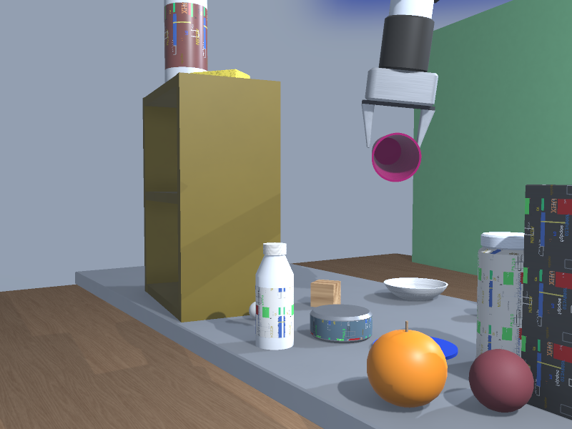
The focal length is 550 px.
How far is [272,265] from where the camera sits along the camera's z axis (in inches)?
27.35

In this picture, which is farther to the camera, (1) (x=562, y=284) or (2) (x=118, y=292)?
(2) (x=118, y=292)

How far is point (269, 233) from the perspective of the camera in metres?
0.886

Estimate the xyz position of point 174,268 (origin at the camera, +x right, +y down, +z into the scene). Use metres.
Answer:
(-0.219, 0.106, 1.083)

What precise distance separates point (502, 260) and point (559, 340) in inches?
4.74

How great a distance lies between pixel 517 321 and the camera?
23.44 inches

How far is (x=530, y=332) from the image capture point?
1.699ft

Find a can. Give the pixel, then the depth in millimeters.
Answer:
(341, 323), 717 millimeters

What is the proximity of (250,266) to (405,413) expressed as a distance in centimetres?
41.9

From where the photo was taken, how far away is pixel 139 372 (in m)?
2.568

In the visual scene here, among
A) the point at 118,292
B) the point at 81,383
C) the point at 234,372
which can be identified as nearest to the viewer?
the point at 234,372

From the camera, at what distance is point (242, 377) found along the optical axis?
26.15 inches

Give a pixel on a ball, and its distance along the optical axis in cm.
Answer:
(501, 380), 48.3 cm

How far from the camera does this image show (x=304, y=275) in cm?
126.0

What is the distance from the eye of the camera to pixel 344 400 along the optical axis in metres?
0.531

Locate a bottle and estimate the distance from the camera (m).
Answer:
(274, 299), 0.690 m

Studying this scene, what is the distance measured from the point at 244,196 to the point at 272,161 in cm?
7.1

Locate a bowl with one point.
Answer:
(415, 292)

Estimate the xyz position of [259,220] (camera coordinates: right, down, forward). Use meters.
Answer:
(-0.043, 0.010, 0.877)

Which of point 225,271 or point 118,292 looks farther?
point 118,292

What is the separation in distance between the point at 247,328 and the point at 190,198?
0.209 metres
